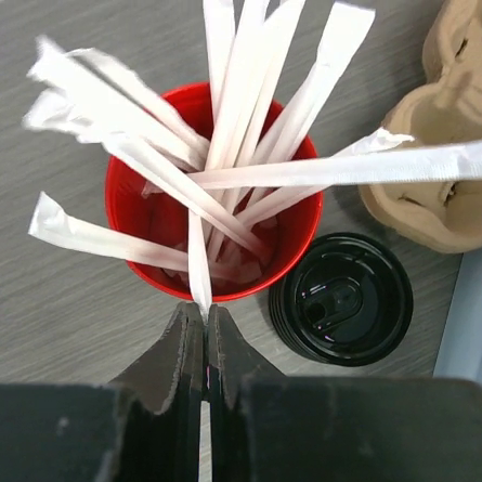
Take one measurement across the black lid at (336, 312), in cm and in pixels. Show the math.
Actual span ≈ 9.2 cm
Edge pixels: (300, 353), (391, 253)
Span in the image = √((391 - 300)² + (353 - 253)²) = 135 px
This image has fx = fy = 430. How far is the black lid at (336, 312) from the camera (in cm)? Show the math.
Depth = focal length × actual span / span in the image = 430 × 9.2 / 135 = 29.3 cm
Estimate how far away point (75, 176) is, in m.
0.356
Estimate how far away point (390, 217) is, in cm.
28.9
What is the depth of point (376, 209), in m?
0.295
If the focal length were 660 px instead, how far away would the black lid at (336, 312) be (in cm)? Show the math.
Depth = focal length × actual span / span in the image = 660 × 9.2 / 135 = 45.0 cm
